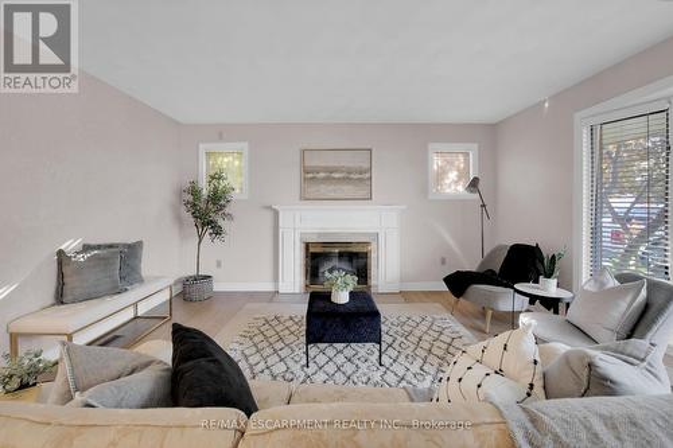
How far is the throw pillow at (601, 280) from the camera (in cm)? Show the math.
Edges: (583, 289), (611, 270)
Real span: about 24.2 cm
Span in pixels = sqrt((611 - 583)^2 + (289 - 270)^2) = 34 px
Focal length: about 300 px
Depth = focal length * real span / span in pixels = 300 * 24.2 / 34 = 213.5 cm
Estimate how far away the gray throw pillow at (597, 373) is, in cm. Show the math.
Edges: (543, 371), (665, 366)
Real span: about 37.8 cm
Span in pixels = sqrt((665 - 543)^2 + (371 - 366)^2) = 122 px
Depth = focal length * real span / span in pixels = 300 * 37.8 / 122 = 93.0 cm
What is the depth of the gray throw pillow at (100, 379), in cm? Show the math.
Edges: (56, 374), (169, 387)
Real span: about 35.9 cm
Span in pixels = sqrt((169 - 56)^2 + (387 - 374)^2) = 114 px
Depth = focal length * real span / span in pixels = 300 * 35.9 / 114 = 94.5 cm
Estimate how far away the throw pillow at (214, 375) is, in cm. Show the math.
Edges: (189, 326), (189, 407)
Real span: about 26.7 cm
Span in pixels = 407 - 326 = 81 px
Depth = focal length * real span / span in pixels = 300 * 26.7 / 81 = 98.9 cm
